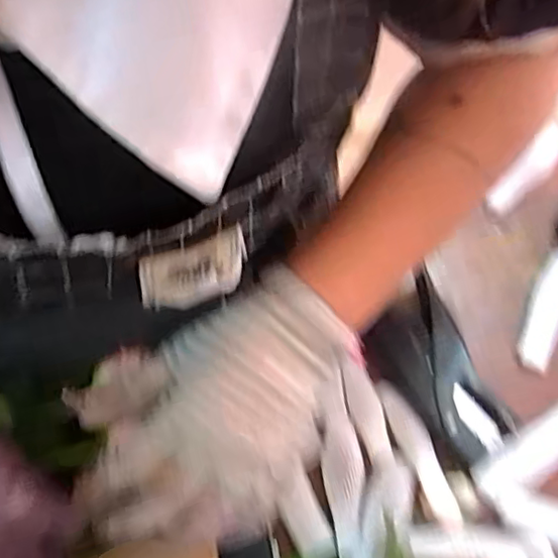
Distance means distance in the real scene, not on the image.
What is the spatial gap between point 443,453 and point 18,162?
0.321 metres

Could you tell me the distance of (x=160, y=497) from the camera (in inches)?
11.20

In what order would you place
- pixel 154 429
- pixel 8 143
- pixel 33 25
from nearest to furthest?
1. pixel 33 25
2. pixel 8 143
3. pixel 154 429

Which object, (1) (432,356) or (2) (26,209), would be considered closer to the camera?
(2) (26,209)

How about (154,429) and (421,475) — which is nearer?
(154,429)

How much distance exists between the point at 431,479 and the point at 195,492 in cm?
17.8

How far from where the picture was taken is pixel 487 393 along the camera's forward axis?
42.1 centimetres

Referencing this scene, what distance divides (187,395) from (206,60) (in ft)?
0.524

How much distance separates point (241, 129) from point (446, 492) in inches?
11.19

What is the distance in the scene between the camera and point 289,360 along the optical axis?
0.305m

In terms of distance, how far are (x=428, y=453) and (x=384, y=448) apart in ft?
0.091

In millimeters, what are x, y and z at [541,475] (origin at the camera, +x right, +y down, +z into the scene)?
(172, 130, 412)

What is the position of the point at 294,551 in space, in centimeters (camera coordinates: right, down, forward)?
(0.9, 16.8, 38.0)

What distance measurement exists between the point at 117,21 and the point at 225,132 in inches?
2.03

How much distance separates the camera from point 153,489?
28.6cm

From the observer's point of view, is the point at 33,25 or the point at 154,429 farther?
the point at 154,429

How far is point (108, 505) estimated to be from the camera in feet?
0.968

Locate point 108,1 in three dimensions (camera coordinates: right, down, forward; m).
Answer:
(-0.047, -0.076, 0.170)

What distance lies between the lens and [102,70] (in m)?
0.179

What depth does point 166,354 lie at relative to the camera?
1.035 feet

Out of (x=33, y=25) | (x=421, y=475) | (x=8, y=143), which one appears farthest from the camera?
(x=421, y=475)

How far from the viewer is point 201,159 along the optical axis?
210 millimetres

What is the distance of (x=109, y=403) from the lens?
1.031 feet
